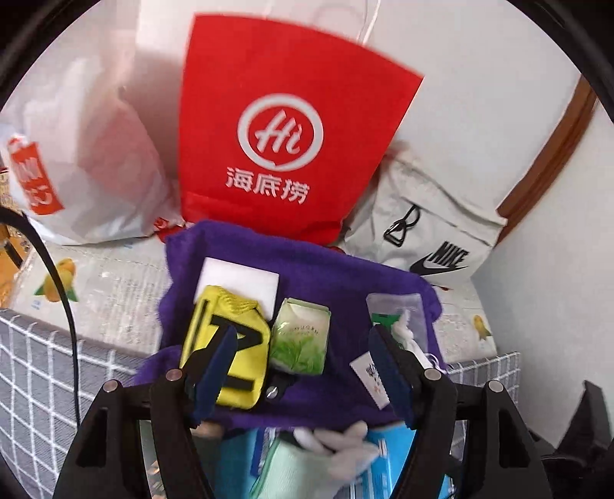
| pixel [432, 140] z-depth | 34.6 centimetres |
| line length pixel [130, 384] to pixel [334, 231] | 30.9 centimetres |
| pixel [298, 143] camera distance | 21.6 centimetres |
